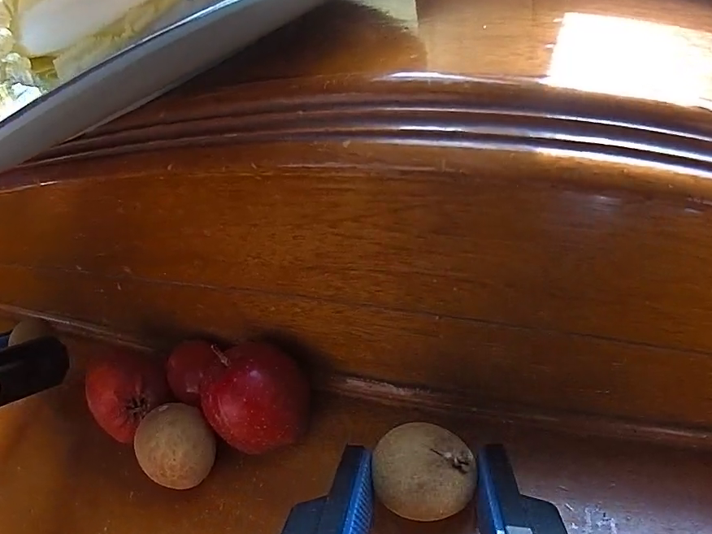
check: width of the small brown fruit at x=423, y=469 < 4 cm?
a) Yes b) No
a) Yes
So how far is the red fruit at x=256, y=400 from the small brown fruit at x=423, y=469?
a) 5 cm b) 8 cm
a) 5 cm
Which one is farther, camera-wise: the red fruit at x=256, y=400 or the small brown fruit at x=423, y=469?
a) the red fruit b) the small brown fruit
a) the red fruit
